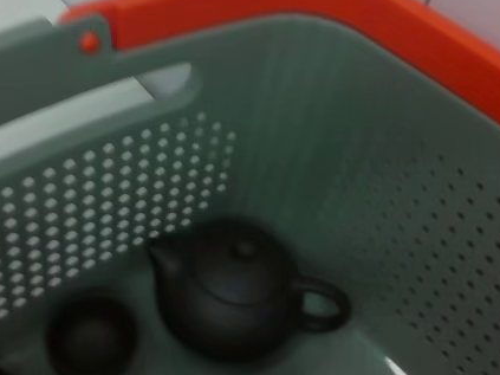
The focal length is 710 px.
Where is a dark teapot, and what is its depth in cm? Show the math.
Position in the image: (229, 286)
Edges: (225, 219), (269, 353)
Size in the image = sqrt((269 - 225)**2 + (353 - 219)**2) = 141 px
Real size ~ 7.2 cm
Depth = focal length * real size / size in the image = 710 * 7.2 / 141 = 36.3 cm
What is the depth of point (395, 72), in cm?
31.7
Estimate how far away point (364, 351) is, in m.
0.395
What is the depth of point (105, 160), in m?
0.327
